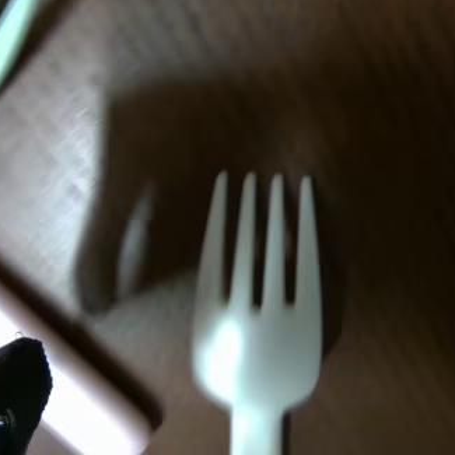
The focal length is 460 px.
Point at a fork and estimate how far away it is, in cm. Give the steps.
Pixel: (256, 342)
Edges: (195, 313), (321, 313)
Span in pixels = 321 - 195 = 126 px
Actual span ≈ 2.6 cm
Distance = focal length · actual span / span in pixels = 460 · 2.6 / 126 = 9.5 cm
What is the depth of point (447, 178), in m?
0.082
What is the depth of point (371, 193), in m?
0.085
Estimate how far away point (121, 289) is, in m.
0.100
